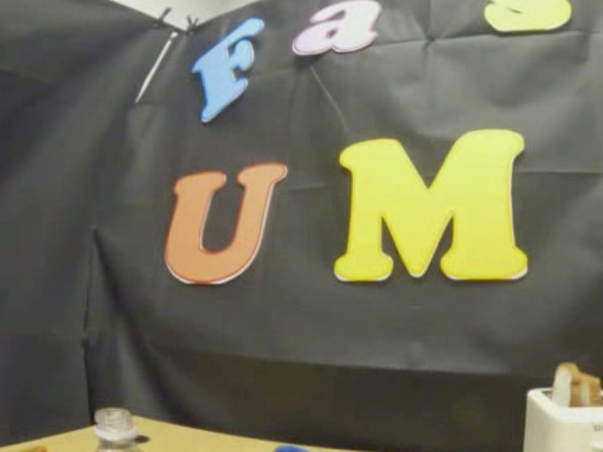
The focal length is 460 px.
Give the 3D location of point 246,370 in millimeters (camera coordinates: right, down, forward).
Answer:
(-125, 324, 879)

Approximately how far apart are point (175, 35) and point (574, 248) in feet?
5.200

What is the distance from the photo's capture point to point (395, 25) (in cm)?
102.5

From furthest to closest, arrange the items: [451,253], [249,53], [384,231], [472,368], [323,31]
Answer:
[249,53], [323,31], [384,231], [451,253], [472,368]

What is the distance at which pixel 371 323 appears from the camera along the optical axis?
0.781 meters

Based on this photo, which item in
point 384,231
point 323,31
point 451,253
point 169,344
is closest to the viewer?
point 451,253

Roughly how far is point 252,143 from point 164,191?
29.0cm

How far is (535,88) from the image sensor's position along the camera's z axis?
0.777m

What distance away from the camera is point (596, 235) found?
0.615m

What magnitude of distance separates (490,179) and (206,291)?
0.655m

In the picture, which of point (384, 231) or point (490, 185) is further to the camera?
point (384, 231)

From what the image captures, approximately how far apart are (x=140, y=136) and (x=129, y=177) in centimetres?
16.1

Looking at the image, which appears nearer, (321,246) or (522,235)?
(522,235)

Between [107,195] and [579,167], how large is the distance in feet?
4.114

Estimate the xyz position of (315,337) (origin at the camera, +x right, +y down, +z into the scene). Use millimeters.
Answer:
(22, 237, 825)

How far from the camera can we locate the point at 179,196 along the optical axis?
3.780 ft

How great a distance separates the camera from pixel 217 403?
0.901m

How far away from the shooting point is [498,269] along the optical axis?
2.288 ft

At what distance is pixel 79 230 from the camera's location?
3.995 feet

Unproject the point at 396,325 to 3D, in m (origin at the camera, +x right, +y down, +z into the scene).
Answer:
(0.166, 0.199, 0.758)

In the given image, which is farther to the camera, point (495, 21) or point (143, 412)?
point (143, 412)

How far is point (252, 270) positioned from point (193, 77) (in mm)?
803

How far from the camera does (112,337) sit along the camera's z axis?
3.681 ft
